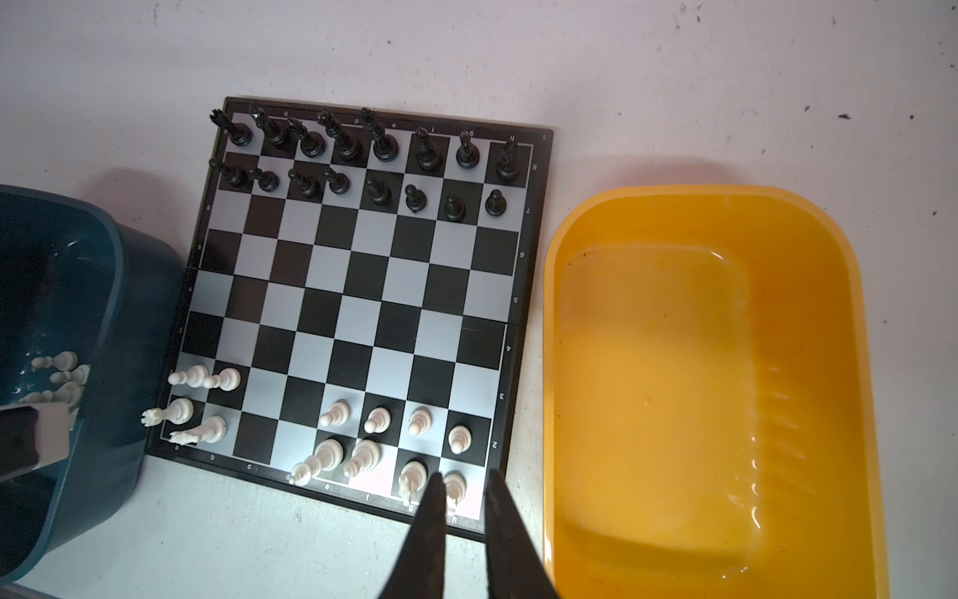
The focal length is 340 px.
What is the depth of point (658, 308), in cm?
24.6
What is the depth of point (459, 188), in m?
0.26
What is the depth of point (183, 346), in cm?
27.2
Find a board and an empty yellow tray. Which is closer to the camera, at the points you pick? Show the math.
Board: at (357, 290), depth ≈ 25.9 cm
Empty yellow tray: at (830, 248), depth ≈ 18.3 cm
Depths: 18.3 < 25.9
Answer: empty yellow tray
